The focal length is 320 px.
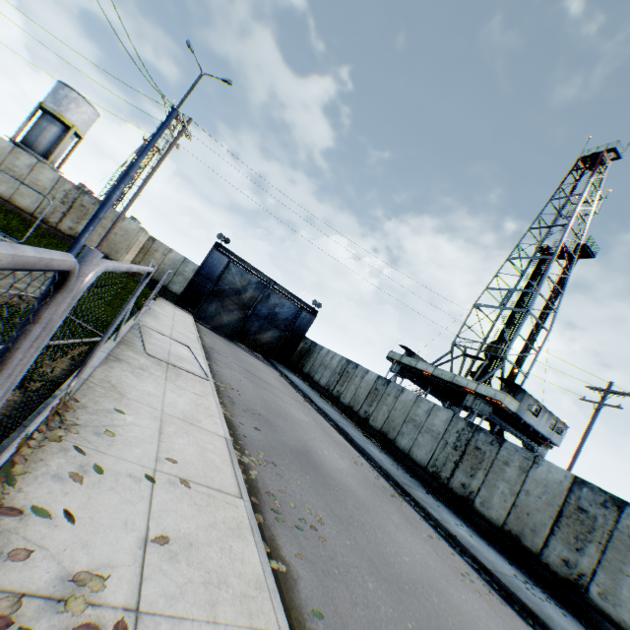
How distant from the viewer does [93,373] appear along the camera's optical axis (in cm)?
562

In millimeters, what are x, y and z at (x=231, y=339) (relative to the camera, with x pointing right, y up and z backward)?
(-7171, -2079, -27156)

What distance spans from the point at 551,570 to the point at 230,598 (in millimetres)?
11408

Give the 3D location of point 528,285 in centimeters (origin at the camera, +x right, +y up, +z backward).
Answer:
(2281, 311, -3372)

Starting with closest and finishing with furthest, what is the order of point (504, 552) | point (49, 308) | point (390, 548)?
point (49, 308) < point (390, 548) < point (504, 552)

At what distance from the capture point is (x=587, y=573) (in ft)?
29.1

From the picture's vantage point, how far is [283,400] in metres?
14.8

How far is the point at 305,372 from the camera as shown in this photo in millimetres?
27953

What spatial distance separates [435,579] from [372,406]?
12913 mm

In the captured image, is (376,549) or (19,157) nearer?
(376,549)

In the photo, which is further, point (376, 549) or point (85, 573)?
point (376, 549)

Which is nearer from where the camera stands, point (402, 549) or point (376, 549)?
point (376, 549)

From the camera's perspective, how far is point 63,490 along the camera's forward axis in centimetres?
299

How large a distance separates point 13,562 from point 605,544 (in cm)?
1320

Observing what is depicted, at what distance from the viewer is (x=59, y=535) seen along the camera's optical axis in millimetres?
2566

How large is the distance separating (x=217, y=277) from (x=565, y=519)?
24659 millimetres

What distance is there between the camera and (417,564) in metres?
6.45

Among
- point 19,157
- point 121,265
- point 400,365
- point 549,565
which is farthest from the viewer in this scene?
point 400,365

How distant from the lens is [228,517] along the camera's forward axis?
4.03 metres

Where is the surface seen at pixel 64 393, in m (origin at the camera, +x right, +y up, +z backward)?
(-3.31, -1.03, -4.16)

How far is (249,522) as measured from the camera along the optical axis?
4.18 meters

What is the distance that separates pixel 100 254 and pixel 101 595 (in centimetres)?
262

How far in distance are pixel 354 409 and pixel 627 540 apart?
13038 millimetres
